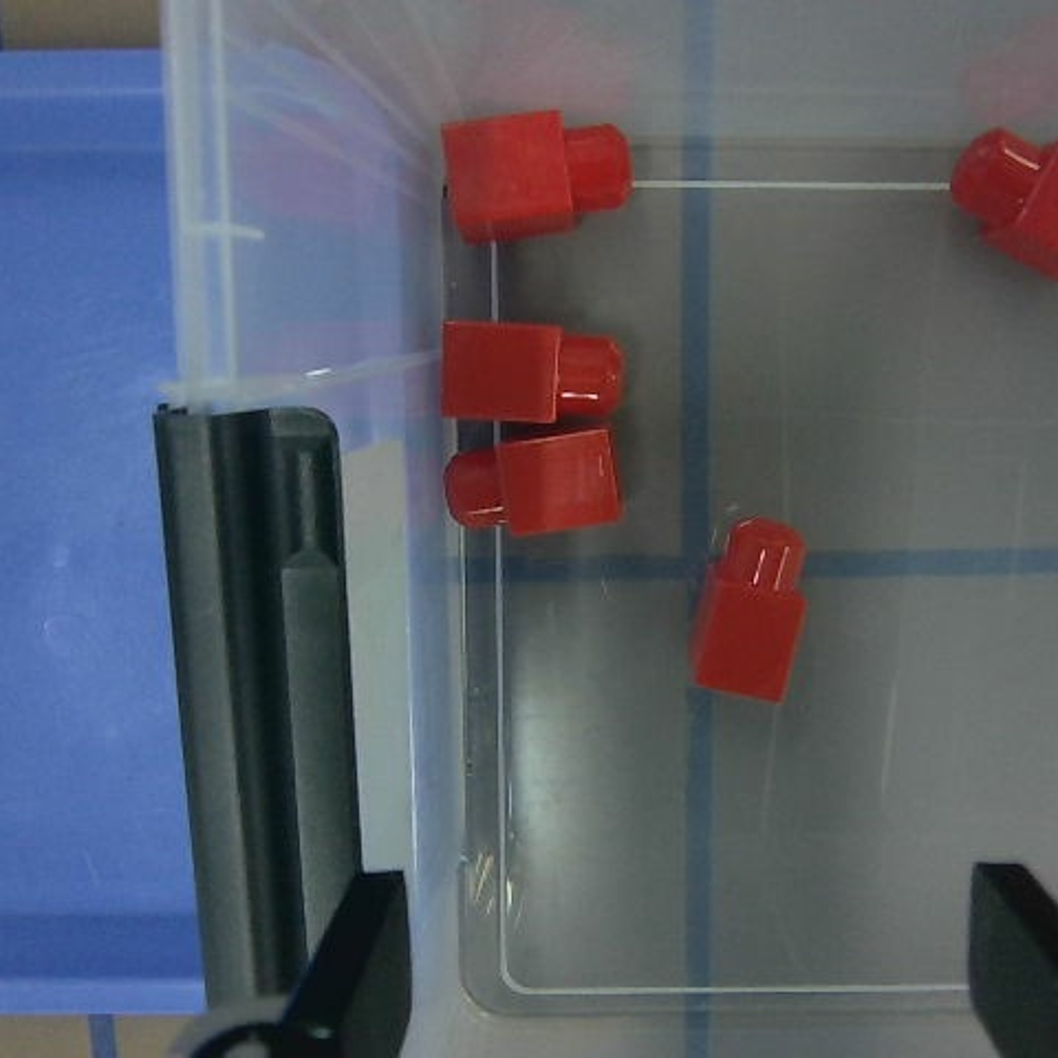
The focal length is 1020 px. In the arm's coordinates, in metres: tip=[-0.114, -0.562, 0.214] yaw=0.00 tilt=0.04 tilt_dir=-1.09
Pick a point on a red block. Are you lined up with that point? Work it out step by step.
Red block: at (1056, 208)
Where the gripper would land: (631, 601)
Error right in the image ~ 0.133 m
Error up in the image ~ 0.130 m
Image right, in the arm's axes = (cos(yaw), sin(yaw)) = (cos(0.00), sin(0.00)) = (1.000, 0.000)
Image up, in the arm's axes = (-sin(yaw), cos(yaw)) = (0.000, 1.000)
Move = error right * image right + error up * image up = 0.133 * (1.000, 0.000) + 0.130 * (0.000, 1.000) = (0.133, 0.130) m
Goal = tip + move = (-0.114, -0.562) + (0.133, 0.130) = (0.019, -0.432) m
Distance to move = sqrt(0.133**2 + 0.130**2) = 0.186 m
Lined up (within 0.02 m)? 0.186 >= 0.02, so no
